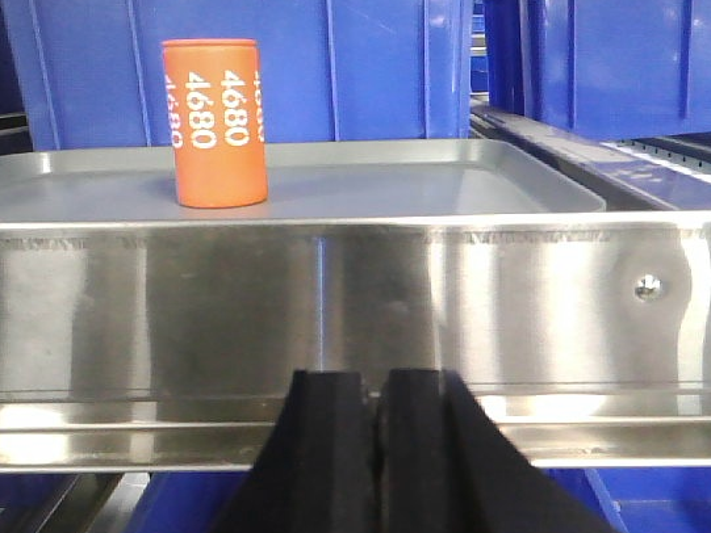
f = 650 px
[request] Report the depth value at the shallow silver tray at column 473, row 173. Write numbers in words.
[reply] Four hundred twenty millimetres
[request] I'd like the distance from the camera to pixel column 100, row 118. Write numbers in words.
[reply] Four hundred seventy-six millimetres
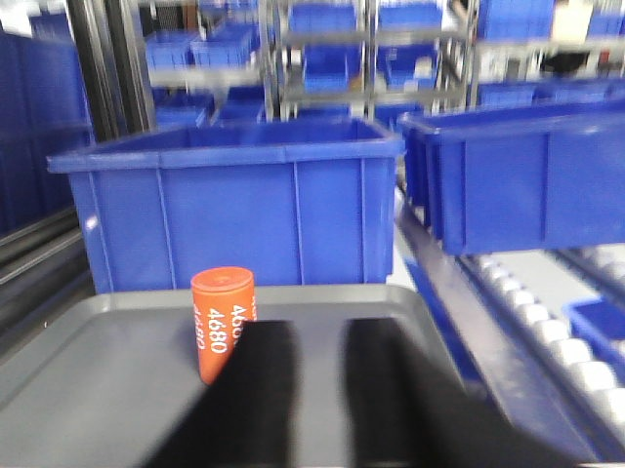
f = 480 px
[request] Report the depth value at the roller track at column 531, row 317. Write numbers in words.
[reply] Four hundred seventy-five millimetres
[request] I'd like the distance from the camera to the capacitor at column 218, row 322. Write numbers in words.
[reply] Three hundred fifty-eight millimetres
